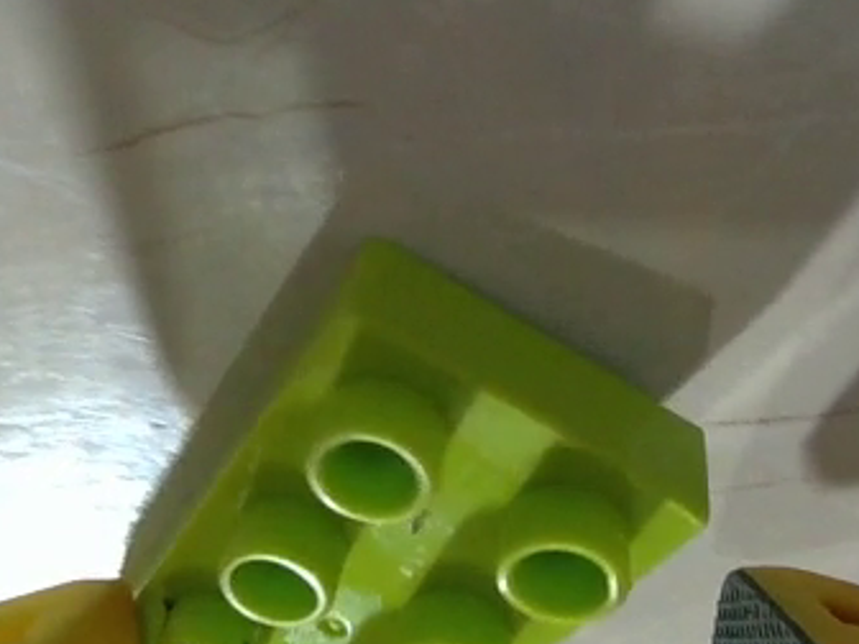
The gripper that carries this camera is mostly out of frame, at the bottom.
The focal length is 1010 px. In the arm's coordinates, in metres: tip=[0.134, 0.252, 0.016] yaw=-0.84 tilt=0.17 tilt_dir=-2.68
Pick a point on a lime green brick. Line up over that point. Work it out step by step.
Lime green brick: pixel (423, 525)
Where the gripper would land: (426, 624)
Error right in the image ~ 0.000 m
Error up in the image ~ 0.016 m
Image right, in the arm's axes = (cos(yaw), sin(yaw)) = (cos(-0.84), sin(-0.84)) = (0.667, -0.745)
Image up, in the arm's axes = (-sin(yaw), cos(yaw)) = (0.745, 0.667)
Move = error right * image right + error up * image up = 0.000 * (0.667, -0.745) + 0.016 * (0.745, 0.667) = (0.012, 0.011) m
Goal = tip + move = (0.134, 0.252) + (0.012, 0.011) = (0.146, 0.263) m
Distance to move = sqrt(0.012**2 + 0.011**2) = 0.016 m
Lined up to begin with (within 0.02 m)? 0.016 < 0.02, so yes
